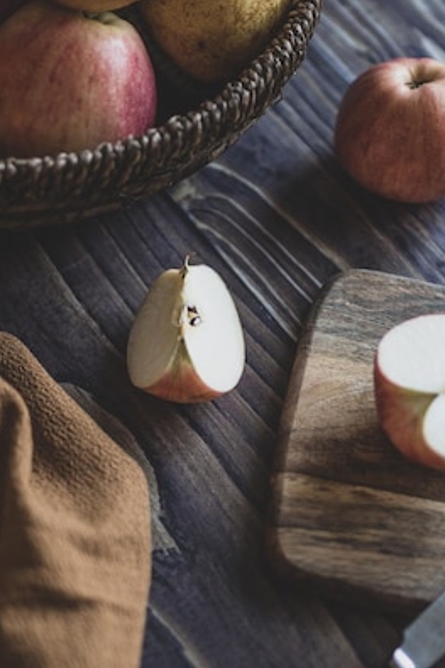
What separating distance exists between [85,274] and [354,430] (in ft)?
0.66

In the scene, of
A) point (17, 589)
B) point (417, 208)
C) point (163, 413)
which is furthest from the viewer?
point (417, 208)

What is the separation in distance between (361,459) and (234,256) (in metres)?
0.18

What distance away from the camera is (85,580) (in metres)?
0.59

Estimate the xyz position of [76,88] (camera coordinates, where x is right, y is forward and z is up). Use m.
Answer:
(-0.08, 0.66, 0.14)

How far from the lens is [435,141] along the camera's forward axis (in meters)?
0.77

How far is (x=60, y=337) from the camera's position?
0.71m

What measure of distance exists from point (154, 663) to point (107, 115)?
0.31 m

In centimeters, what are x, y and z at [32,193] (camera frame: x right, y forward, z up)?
(-10, 63, 8)

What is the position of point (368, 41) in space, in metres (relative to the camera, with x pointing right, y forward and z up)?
(0.12, 0.91, 0.23)

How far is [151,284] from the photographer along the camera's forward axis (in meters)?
0.74

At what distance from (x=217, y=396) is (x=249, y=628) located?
0.47ft

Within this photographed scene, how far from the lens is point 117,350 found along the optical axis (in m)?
0.71

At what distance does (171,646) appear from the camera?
60cm

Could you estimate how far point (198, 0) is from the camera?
0.72 meters

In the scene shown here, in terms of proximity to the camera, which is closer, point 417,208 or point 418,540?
point 418,540

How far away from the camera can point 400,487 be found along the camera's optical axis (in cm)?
66

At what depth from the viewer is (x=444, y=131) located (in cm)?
77

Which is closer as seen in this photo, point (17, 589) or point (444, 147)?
point (17, 589)

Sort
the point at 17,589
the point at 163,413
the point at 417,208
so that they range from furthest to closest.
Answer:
1. the point at 417,208
2. the point at 163,413
3. the point at 17,589

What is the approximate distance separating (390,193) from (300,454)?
0.23 metres

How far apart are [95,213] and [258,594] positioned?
0.24m
